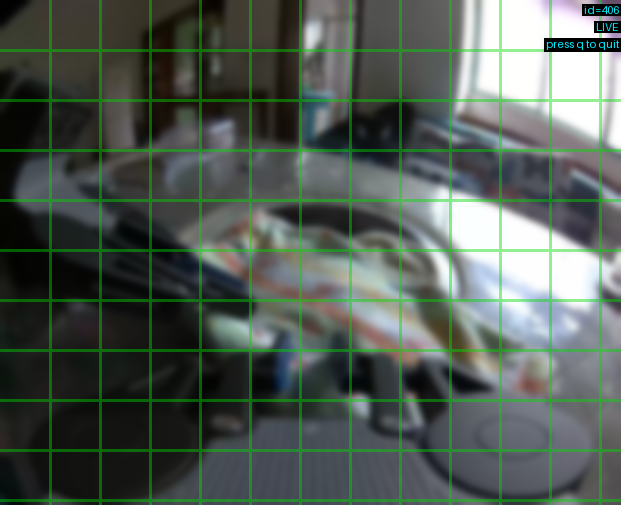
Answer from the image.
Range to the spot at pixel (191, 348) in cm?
That's 18.7cm.
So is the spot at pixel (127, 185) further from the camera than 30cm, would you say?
yes
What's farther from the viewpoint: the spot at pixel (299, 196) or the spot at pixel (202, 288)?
The spot at pixel (299, 196) sits farther back.
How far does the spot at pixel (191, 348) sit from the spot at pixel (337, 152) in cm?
Around 141.4cm, point to point.
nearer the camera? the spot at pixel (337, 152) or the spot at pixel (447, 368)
Closer: the spot at pixel (447, 368)
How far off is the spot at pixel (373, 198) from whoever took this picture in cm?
About 42.1cm from the camera.
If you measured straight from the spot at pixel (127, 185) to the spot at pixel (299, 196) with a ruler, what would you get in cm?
approx 34.0cm
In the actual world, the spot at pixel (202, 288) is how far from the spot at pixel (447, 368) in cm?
Looks like 13.4cm.
